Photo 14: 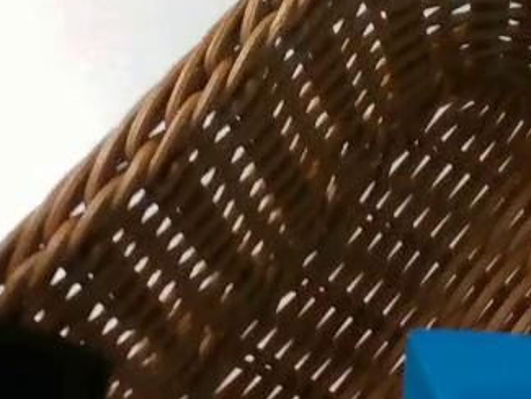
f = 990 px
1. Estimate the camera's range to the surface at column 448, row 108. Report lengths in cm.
32.8cm
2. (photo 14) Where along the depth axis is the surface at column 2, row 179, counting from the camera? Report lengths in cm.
46.9cm
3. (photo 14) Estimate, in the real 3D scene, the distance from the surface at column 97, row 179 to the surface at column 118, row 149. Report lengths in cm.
0.9cm
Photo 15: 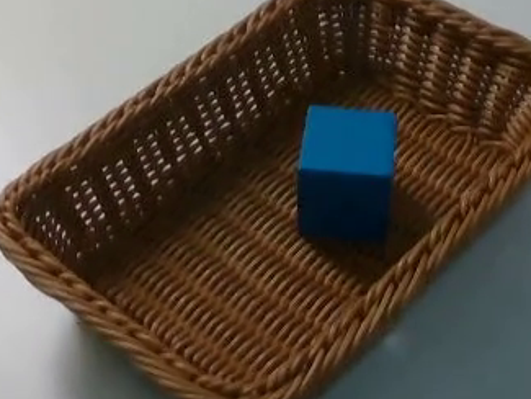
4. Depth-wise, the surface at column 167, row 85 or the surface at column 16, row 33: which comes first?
the surface at column 167, row 85
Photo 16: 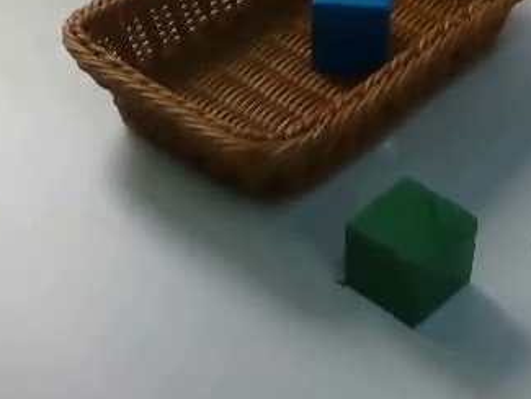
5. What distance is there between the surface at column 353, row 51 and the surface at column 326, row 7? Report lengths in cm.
3.7cm
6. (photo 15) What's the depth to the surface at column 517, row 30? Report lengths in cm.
69.5cm
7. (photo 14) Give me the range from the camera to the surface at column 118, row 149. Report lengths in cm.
23.1cm
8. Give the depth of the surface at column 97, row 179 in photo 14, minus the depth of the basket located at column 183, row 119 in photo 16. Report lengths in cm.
-32.6cm
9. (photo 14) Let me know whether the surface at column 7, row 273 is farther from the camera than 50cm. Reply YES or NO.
NO
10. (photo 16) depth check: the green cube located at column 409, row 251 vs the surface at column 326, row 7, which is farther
the surface at column 326, row 7
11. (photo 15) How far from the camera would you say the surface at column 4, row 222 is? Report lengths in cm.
49.1cm
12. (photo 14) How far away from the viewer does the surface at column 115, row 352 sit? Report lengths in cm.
25.0cm
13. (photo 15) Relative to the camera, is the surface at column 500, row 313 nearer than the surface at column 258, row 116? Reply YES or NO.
YES
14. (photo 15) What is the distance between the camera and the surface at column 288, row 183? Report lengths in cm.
58.6cm
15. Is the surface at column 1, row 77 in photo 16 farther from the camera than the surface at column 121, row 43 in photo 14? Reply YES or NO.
YES
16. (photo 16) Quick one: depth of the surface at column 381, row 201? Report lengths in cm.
52.5cm
